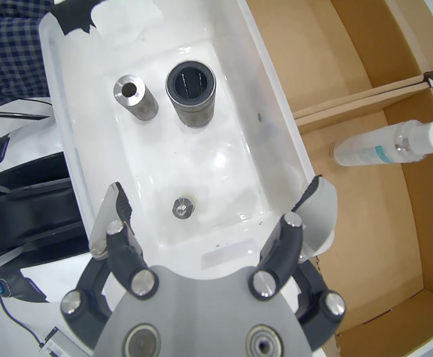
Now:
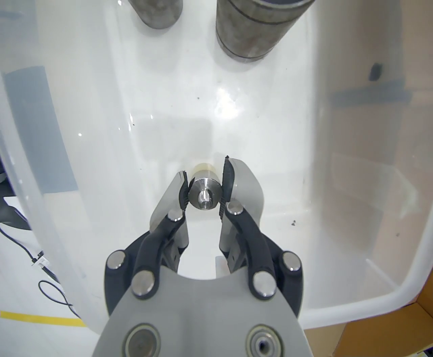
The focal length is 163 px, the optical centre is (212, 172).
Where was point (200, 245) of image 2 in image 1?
[196, 262]
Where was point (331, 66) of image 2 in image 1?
[245, 118]
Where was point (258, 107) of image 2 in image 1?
[212, 150]
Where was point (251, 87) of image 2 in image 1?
[205, 140]
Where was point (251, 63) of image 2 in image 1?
[202, 127]
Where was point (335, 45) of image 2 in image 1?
[243, 108]
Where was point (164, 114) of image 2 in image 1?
[156, 166]
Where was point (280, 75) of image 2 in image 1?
[221, 130]
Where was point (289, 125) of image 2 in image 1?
[235, 156]
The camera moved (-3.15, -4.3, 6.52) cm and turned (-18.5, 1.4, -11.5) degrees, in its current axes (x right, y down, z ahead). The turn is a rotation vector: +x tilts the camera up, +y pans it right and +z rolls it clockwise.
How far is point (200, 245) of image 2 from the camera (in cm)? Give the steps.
Match in image 1: (196, 262)
Lens distortion: small
Without the rotation = (196, 262) rotated by (18.5, -1.4, 11.5) degrees = (183, 198)
Shift in y = 198 - 245 = -47 px
Pixels from centre = 198 - 172 = 26 px
Depth = (focal length * move down - pixels from centre * move ahead) / shift = (163 * (-4.3) - 26 * 6.52) / (-47) = (-700.9 - 169.52) / (-47) = -870.42 / (-47) = 18.5 cm
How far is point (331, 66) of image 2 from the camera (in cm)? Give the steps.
Match in image 1: (245, 118)
Lens distortion: too large to triangulate
Depth ≈ 11.4 cm
